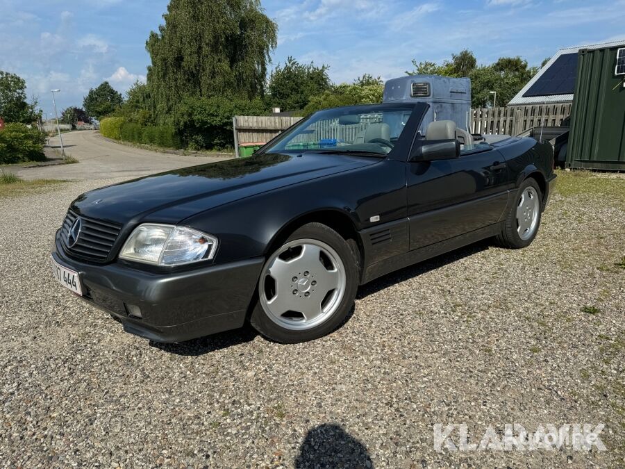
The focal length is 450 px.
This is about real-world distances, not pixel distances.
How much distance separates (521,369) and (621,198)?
6.17 meters

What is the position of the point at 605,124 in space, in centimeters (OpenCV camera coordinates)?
(626, -235, 963)

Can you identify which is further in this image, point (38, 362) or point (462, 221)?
point (462, 221)

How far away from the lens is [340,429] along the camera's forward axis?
6.57ft

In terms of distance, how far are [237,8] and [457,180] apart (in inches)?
1065

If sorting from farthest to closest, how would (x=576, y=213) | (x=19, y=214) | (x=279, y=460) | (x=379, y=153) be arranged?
1. (x=19, y=214)
2. (x=576, y=213)
3. (x=379, y=153)
4. (x=279, y=460)

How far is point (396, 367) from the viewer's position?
2475mm

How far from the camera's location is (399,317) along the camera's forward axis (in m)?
3.10

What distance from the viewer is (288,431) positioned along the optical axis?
79.1 inches

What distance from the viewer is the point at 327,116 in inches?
159

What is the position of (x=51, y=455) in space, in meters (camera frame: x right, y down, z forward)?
(-1.10, 0.93, 1.90)

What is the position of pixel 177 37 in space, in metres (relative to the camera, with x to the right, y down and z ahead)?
(-7.74, -11.30, 25.78)

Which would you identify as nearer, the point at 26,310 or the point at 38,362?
the point at 38,362

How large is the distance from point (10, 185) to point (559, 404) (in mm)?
14565

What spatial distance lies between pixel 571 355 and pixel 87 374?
8.96 feet

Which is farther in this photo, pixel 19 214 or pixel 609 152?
pixel 609 152

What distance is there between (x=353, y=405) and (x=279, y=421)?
14.4 inches

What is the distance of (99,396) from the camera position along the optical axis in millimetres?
2314

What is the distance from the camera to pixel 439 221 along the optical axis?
340 cm

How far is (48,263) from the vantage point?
4.69m

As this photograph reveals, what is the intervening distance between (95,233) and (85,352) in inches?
31.0

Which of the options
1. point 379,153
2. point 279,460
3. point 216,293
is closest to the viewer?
point 279,460

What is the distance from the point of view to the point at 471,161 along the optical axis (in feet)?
12.1
